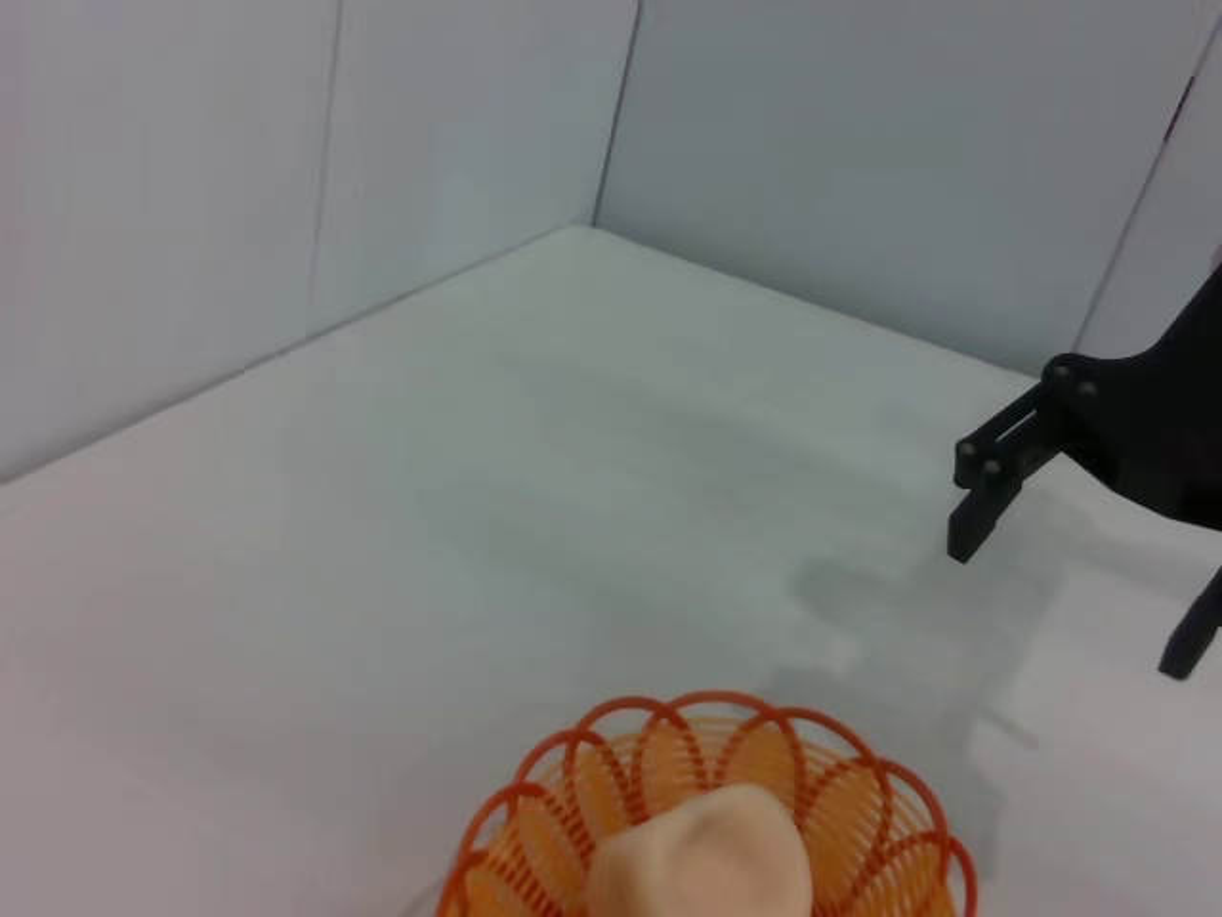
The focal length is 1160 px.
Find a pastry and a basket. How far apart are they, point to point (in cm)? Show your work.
Pastry: pixel (701, 860), depth ≈ 30.8 cm
Basket: pixel (839, 820), depth ≈ 36.7 cm
Offset in the image plane ≈ 4.9 cm
Depth offset = 36.7 − 30.8 = 5.9 cm
Straight-line distance = √(offset in the image plane² + depth offset²) = √(4.9² + 5.9²) = 7.7 cm
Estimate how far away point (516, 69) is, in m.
0.740
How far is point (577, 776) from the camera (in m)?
0.343
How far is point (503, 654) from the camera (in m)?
0.449
